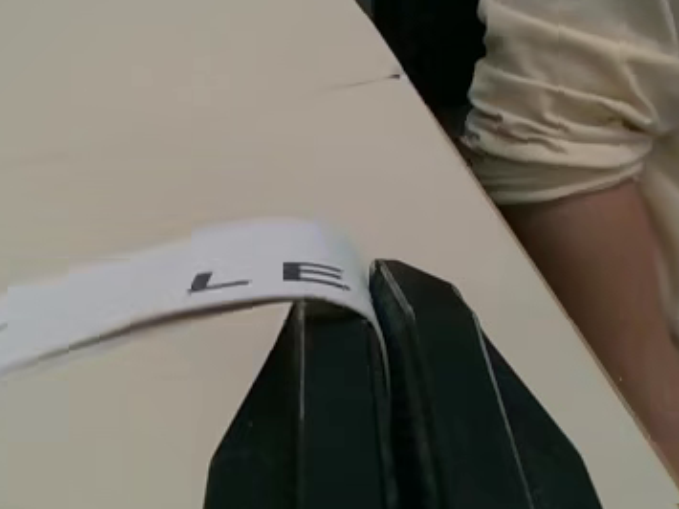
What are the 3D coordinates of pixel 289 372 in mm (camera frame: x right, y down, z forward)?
(-5, 11, 71)

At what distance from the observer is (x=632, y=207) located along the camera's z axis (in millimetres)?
401

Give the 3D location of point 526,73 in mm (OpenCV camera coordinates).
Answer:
(94, -91, 381)

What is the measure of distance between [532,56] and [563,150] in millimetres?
50

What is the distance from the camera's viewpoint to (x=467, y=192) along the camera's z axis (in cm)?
31.4

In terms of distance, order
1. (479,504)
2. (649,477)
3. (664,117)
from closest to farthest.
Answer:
1. (479,504)
2. (649,477)
3. (664,117)

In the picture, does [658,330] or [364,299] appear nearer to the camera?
[364,299]

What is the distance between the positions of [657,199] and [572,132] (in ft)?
0.249

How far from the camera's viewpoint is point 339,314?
0.078 metres

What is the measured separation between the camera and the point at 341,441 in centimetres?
6.4

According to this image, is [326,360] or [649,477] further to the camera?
[649,477]

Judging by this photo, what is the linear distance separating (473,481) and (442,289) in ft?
0.082

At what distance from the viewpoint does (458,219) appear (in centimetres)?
30.0

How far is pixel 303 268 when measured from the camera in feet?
0.286

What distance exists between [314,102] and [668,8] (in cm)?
16.5

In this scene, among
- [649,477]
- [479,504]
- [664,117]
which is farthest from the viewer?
[664,117]

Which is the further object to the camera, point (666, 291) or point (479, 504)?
point (666, 291)

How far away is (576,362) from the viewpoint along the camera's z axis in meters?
0.242

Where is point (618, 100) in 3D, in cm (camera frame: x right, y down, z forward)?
(13.6, -7.6, 37.2)

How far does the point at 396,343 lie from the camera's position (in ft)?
0.250

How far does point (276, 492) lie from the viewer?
61 millimetres

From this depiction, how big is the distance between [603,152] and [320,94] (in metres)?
0.148

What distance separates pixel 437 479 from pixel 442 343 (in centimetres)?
1.5
